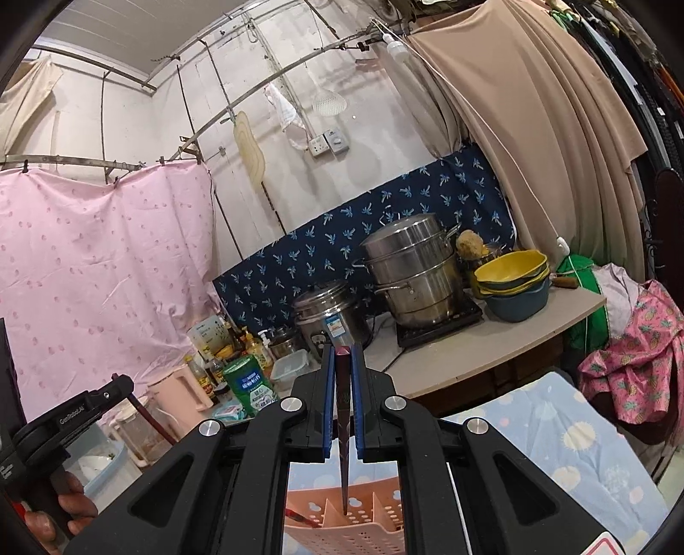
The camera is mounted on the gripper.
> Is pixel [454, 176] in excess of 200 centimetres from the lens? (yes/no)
no
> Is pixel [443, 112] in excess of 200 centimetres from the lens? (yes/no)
no
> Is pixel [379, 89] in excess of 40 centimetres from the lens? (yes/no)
yes
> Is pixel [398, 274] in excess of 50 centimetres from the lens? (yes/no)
yes
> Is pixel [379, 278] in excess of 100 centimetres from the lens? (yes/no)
no
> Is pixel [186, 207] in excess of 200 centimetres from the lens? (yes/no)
no
